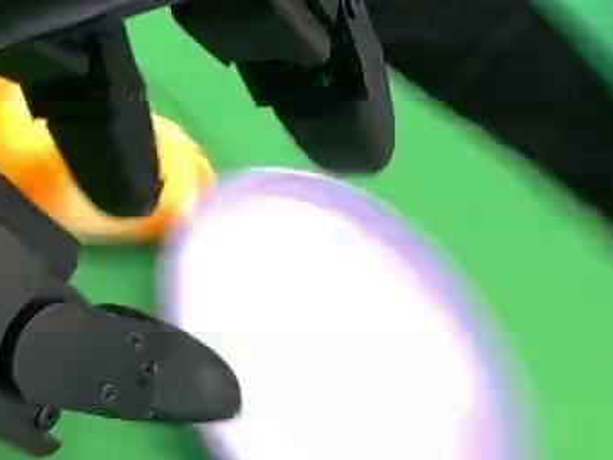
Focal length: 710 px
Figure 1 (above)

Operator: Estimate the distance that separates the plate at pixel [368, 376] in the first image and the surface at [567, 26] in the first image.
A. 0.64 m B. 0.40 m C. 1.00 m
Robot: A. 0.64 m
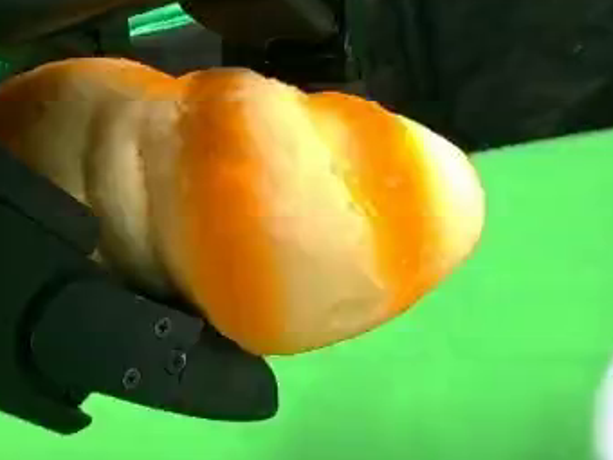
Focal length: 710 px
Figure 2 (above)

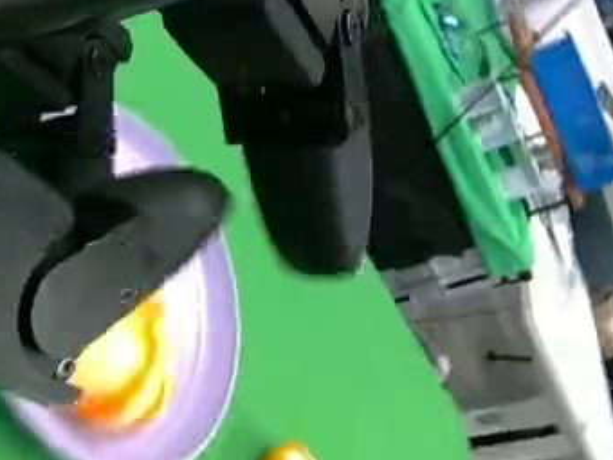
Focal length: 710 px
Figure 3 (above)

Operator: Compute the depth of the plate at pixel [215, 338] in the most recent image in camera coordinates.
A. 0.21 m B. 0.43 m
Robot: B. 0.43 m
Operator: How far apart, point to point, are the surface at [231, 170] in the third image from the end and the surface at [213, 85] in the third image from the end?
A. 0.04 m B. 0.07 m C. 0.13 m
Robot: B. 0.07 m
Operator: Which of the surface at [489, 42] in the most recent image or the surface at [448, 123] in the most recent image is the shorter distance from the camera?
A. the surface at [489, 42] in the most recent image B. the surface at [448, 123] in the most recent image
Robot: B. the surface at [448, 123] in the most recent image
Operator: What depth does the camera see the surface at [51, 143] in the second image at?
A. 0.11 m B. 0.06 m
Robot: A. 0.11 m
